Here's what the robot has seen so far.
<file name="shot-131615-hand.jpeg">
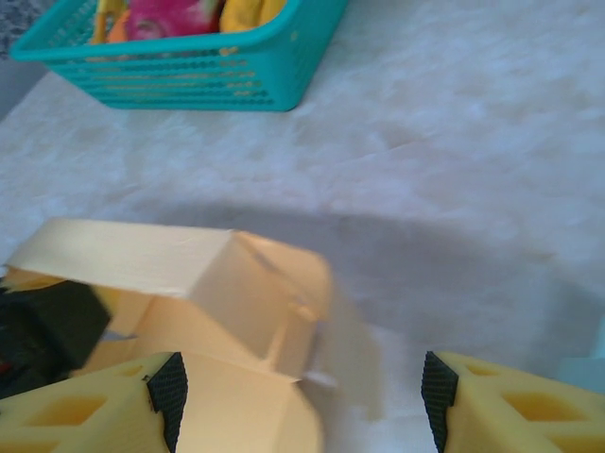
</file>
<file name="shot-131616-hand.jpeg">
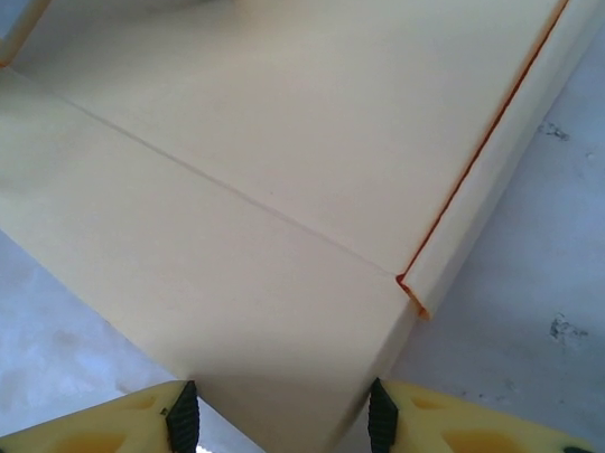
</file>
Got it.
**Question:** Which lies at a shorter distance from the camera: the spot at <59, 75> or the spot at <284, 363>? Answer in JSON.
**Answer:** {"value": "spot at <284, 363>"}

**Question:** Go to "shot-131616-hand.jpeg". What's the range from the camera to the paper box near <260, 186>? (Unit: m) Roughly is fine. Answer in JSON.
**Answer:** {"value_m": 0.10}

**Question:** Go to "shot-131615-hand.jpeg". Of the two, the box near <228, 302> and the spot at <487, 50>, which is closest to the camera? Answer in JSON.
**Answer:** {"value": "box near <228, 302>"}

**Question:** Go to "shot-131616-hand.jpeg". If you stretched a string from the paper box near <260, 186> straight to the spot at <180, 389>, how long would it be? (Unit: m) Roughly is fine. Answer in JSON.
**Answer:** {"value_m": 0.05}

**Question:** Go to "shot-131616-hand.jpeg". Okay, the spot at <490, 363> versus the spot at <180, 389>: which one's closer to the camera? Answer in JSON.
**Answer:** {"value": "spot at <180, 389>"}

